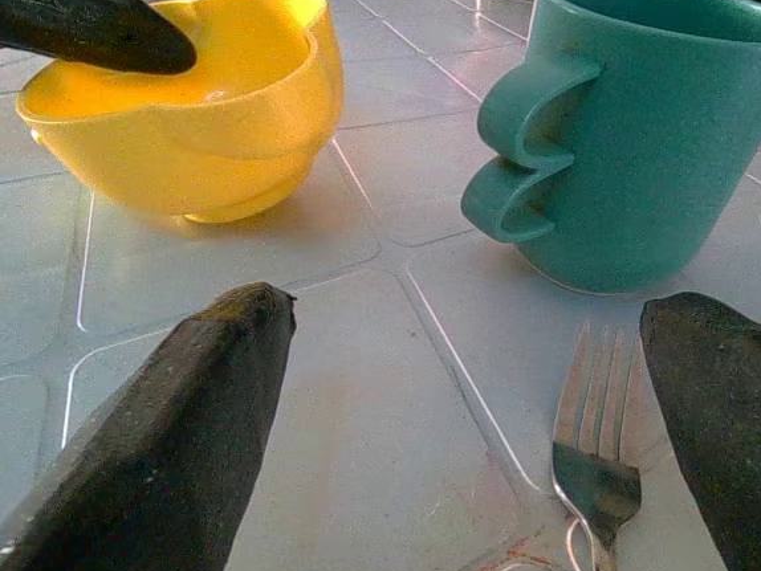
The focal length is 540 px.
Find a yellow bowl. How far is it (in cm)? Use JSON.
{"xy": [214, 142], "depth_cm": 16.0}
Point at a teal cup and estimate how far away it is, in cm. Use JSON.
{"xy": [641, 102], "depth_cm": 14.3}
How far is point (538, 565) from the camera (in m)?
0.116
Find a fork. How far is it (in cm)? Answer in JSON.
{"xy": [597, 485], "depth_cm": 13.0}
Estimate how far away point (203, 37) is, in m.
0.225
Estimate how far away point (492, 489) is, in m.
0.129
